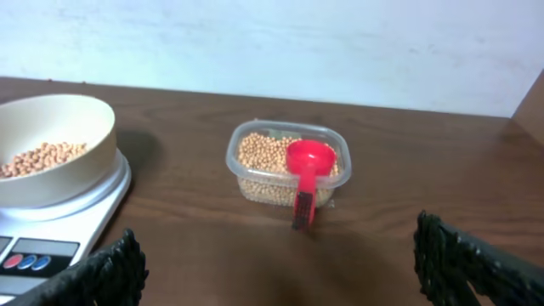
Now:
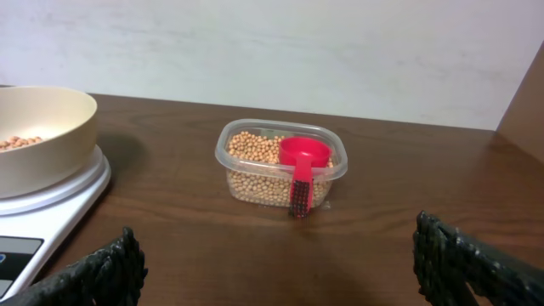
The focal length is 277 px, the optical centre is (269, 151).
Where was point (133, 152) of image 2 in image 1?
[149, 150]
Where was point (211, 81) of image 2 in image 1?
[221, 72]
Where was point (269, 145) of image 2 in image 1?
[278, 146]
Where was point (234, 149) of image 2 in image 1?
[243, 152]
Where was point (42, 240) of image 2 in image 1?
[78, 244]
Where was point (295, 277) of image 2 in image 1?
[298, 276]
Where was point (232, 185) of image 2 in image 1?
[242, 187]
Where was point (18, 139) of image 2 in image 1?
[47, 145]
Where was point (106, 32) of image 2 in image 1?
[117, 26]
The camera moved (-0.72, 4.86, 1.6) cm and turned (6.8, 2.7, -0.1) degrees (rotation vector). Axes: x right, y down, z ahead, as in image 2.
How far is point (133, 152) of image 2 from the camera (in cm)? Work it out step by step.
Same point in image 1: (149, 150)
Lens distortion: small
Without the rotation = (149, 150) rotated by (-6.8, -2.7, 0.1) degrees = (132, 183)
Disparity in y = 183 - 152 = 31 px
Pixels from centre = 183 - 151 = 32 px
Depth = (focal length × move down - pixels from centre × move ahead) / disparity = (277 × 4.86 - 32 × 1.6) / 31 = (1346.22 - 51.2) / 31 = 1295.02 / 31 = 41.8 cm
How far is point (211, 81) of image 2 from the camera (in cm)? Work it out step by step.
Same point in image 1: (221, 72)
Lens distortion: small
Without the rotation = (221, 72) rotated by (-6.8, -2.7, 0.1) degrees = (209, 106)
Disparity in y = 106 - 81 = 25 px
Pixels from centre = 106 - 151 = -45 px
Depth = (focal length × move down - pixels from centre × move ahead) / disparity = (277 × 4.86 - (-45) × 1.6) / 25 = (1346.22 - (-72)) / 25 = 1418.22 / 25 = 56.7 cm
